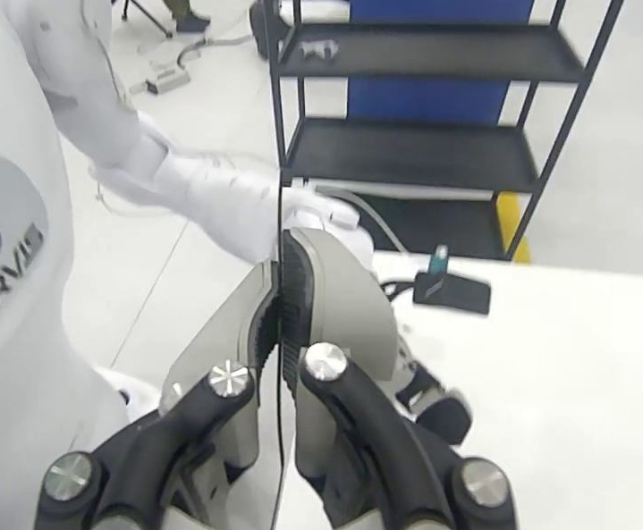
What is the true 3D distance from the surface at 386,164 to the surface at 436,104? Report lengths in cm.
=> 36 cm.
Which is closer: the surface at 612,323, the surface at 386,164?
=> The surface at 612,323.
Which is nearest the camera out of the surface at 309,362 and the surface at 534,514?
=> The surface at 309,362.
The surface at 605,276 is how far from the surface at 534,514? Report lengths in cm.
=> 43 cm.
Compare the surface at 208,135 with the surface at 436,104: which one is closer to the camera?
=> The surface at 436,104.
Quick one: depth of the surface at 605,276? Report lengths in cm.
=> 77 cm.
